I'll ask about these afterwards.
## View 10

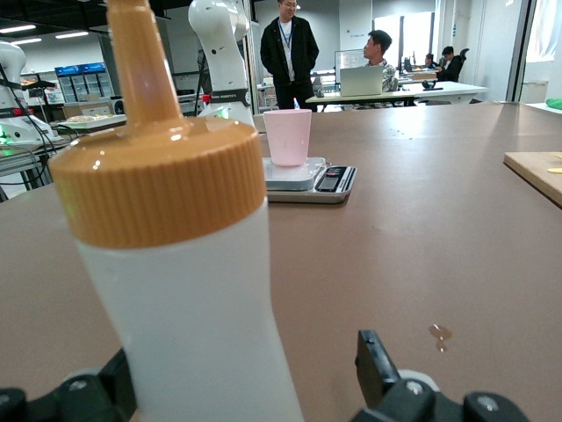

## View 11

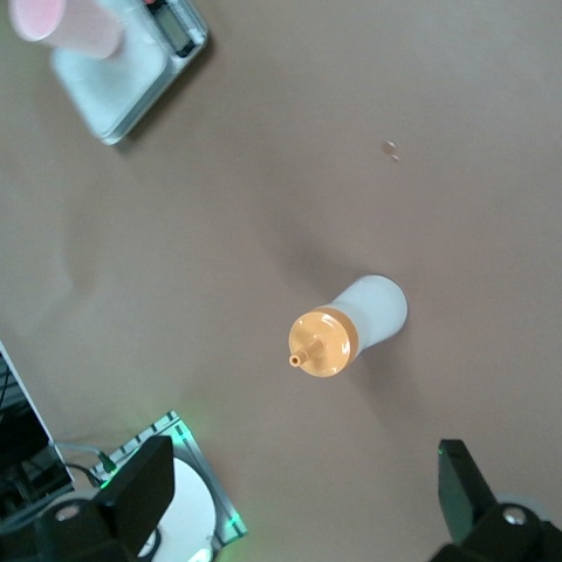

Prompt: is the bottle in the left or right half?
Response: Right

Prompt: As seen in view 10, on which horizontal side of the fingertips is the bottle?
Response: Left

